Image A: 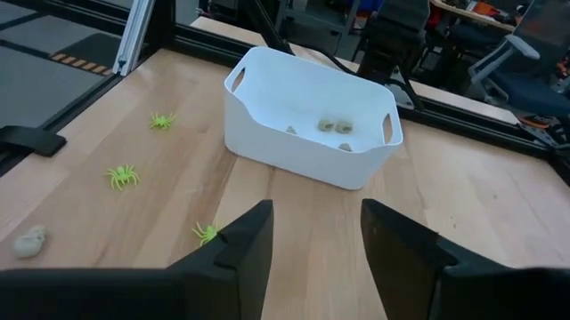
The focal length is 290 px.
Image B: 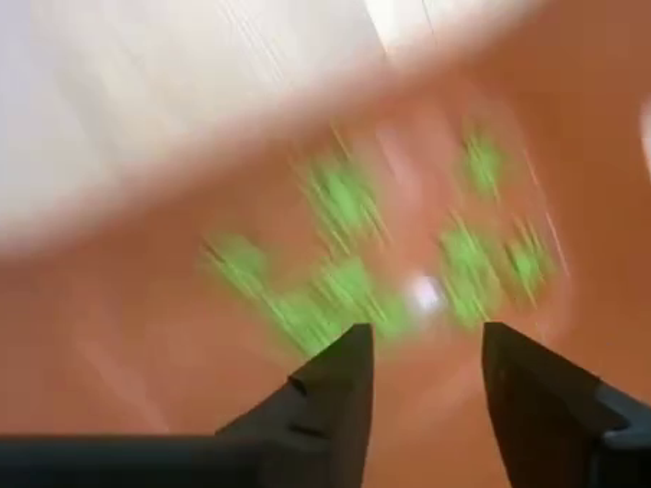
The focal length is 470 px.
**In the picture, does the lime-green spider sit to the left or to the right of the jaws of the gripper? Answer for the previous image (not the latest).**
Left

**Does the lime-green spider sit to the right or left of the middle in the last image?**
Right

